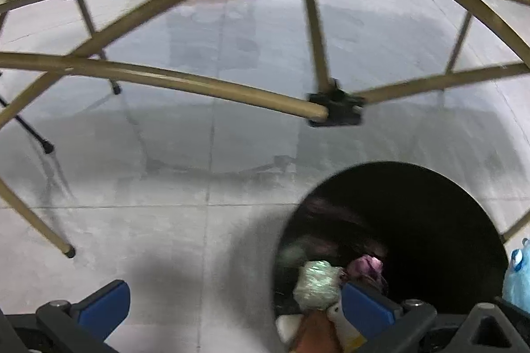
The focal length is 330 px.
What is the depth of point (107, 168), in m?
0.64
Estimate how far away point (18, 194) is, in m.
0.62
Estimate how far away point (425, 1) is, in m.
0.94
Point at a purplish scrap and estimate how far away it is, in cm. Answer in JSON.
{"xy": [366, 265], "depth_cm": 39.4}
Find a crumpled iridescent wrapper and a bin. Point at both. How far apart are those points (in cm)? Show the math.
Crumpled iridescent wrapper: at (317, 281), depth ≈ 39.4 cm
Bin: at (439, 216), depth ≈ 28.5 cm
Gap across the image ≈ 13.2 cm
Depth gap = 39.4 − 28.5 = 10.9 cm
Total distance = √(gap across the image² + depth gap²) = √(13.2² + 10.9²) = 17.1 cm
